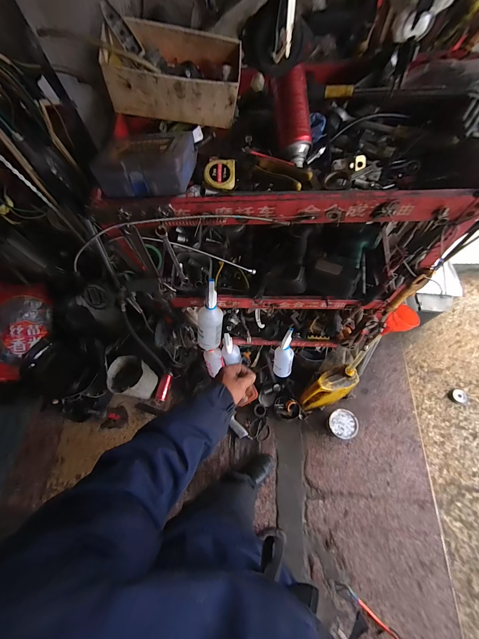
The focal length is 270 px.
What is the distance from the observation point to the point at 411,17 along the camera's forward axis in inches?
12.63

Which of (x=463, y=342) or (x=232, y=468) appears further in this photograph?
(x=463, y=342)

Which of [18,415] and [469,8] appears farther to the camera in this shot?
[18,415]

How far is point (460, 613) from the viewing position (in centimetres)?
108.2

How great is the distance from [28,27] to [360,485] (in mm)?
1781

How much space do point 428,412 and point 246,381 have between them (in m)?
1.23

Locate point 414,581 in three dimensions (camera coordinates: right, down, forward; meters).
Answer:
(0.693, 1.037, 1.123)

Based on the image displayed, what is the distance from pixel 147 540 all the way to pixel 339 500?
47.34 inches

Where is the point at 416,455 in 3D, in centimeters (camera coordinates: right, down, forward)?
(79.6, 61.2, 127.0)

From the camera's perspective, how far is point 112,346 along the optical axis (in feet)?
3.87

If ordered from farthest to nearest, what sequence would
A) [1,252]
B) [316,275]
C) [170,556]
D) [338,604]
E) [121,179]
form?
1. [338,604]
2. [1,252]
3. [316,275]
4. [121,179]
5. [170,556]

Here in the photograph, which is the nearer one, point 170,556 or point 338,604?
point 170,556

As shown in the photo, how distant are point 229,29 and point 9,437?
1.88 m

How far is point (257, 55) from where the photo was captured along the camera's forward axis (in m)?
0.36

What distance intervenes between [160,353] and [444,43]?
1268 mm

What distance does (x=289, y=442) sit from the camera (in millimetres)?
1305

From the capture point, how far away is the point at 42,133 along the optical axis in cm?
50.5

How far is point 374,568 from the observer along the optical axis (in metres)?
1.14

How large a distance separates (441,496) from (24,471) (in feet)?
6.37

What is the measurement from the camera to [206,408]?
0.48 meters

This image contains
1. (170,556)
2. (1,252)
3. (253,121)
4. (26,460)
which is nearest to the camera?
(170,556)

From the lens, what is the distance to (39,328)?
1.33 metres

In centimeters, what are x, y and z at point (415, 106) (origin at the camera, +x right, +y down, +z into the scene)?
(35.4, -43.1, 56.3)
